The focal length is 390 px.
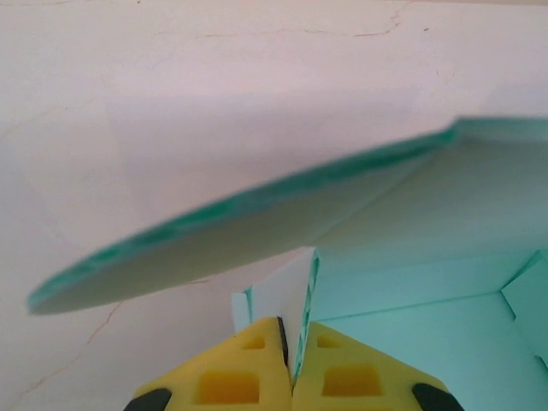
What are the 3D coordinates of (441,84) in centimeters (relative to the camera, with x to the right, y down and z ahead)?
(14.1, -10.2, 31.6)

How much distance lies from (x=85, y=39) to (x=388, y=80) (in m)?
0.24

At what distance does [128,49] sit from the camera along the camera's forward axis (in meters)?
0.29

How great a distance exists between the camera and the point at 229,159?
0.794ft

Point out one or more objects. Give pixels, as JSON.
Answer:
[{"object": "thin upright card wall", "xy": [306, 285]}]

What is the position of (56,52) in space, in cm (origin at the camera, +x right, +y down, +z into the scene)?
(-15.9, -11.2, 28.3)

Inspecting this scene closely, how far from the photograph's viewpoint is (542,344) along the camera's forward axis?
0.611ft

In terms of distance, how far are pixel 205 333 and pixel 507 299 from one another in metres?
0.16

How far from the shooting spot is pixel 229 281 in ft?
0.64

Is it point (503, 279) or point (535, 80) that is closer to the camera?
point (503, 279)

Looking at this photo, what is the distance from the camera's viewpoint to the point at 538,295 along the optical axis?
18.9 centimetres

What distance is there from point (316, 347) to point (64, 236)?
16.8cm

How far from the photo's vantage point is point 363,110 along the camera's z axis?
28.5 cm

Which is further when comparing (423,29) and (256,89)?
(423,29)

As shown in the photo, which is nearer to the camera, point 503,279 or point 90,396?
point 90,396

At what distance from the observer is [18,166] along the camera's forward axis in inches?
8.73

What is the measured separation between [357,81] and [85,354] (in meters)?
0.26

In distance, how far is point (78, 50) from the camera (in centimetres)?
28.7
